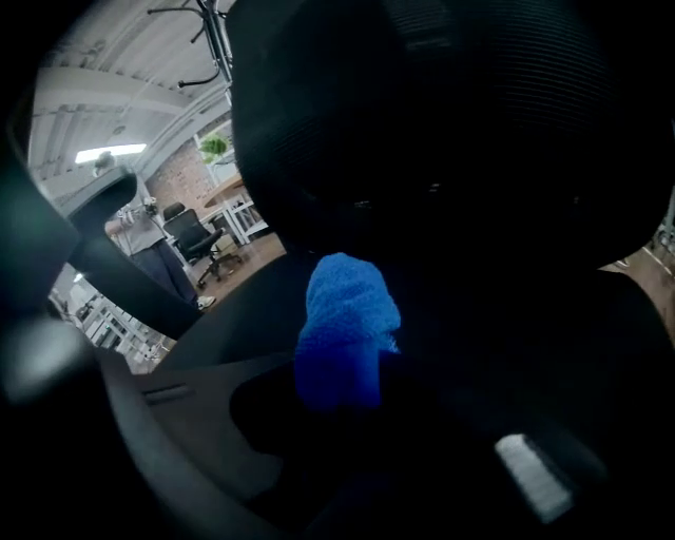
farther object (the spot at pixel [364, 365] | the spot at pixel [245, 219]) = spot at pixel [245, 219]
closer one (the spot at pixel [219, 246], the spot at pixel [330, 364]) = spot at pixel [330, 364]
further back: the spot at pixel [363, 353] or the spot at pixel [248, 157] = spot at pixel [248, 157]
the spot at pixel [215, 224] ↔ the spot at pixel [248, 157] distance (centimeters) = 274.4
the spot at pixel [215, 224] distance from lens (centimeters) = 209.1
